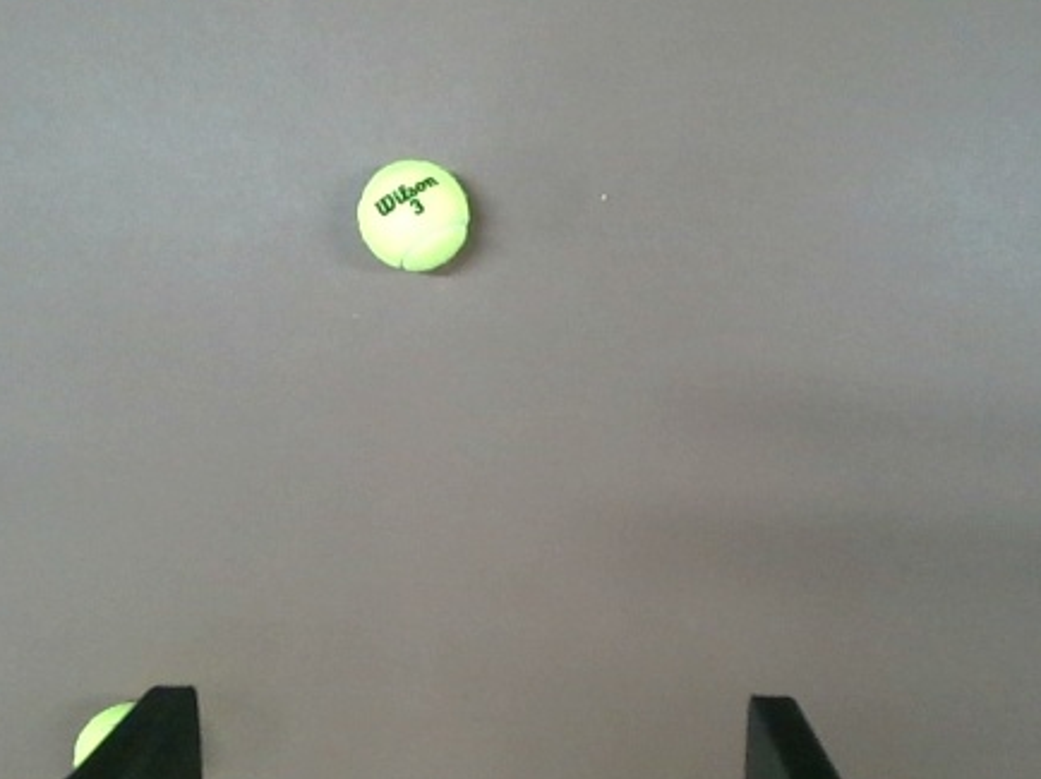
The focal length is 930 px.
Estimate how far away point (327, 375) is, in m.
0.630
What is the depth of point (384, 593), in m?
0.651
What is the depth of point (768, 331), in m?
0.624
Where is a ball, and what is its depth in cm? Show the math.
Pixel: (416, 216)
Opposite edges: (358, 216), (468, 216)
Size in pixels = 468 - 358 = 110 px
True size ≈ 6.7 cm
Depth = focal length · true size / size in pixels = 930 · 6.7 / 110 = 56.6 cm
